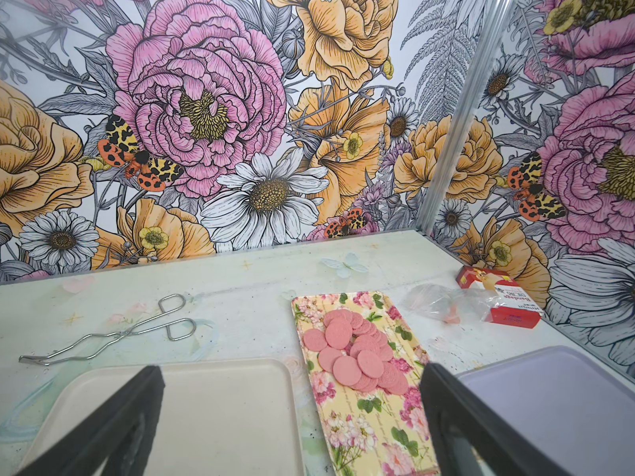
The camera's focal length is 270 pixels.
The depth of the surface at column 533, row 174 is 27.4 inches.
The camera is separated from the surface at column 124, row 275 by 21.1 inches.
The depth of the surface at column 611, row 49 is 22.0 inches.
